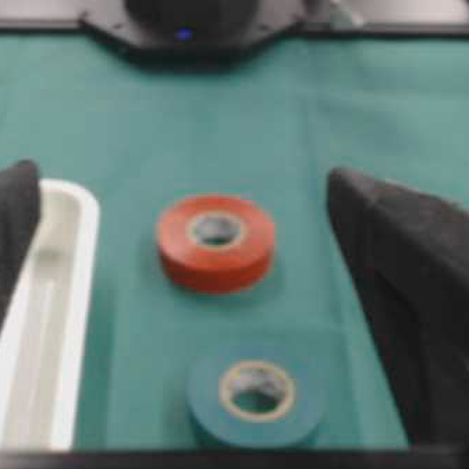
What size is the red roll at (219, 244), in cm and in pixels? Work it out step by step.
True size ≈ 7.2 cm
Opposite edges: (157, 244), (273, 244)
Size in pixels = 273 - 157 = 116 px
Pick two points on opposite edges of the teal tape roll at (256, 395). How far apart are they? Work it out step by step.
True size ≈ 7.0 cm
Opposite edges: (188, 394), (323, 394)
Size in pixels = 323 - 188 = 135 px
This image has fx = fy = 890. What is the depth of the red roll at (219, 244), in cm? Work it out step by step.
Distance from the camera = focal length * true size / size in pixels = 890 * 7.2 / 116 = 55.2 cm
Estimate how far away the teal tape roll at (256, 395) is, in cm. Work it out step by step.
Distance from the camera = focal length * true size / size in pixels = 890 * 7.0 / 135 = 46.1 cm
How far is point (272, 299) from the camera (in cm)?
54.0
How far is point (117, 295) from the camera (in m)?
0.542
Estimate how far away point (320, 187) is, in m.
0.636
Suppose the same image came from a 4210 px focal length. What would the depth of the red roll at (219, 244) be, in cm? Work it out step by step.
Distance from the camera = focal length * true size / size in pixels = 4210 * 7.2 / 116 = 261.3 cm
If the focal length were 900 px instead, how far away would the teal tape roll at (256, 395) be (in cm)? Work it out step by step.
Distance from the camera = focal length * true size / size in pixels = 900 * 7.0 / 135 = 46.7 cm
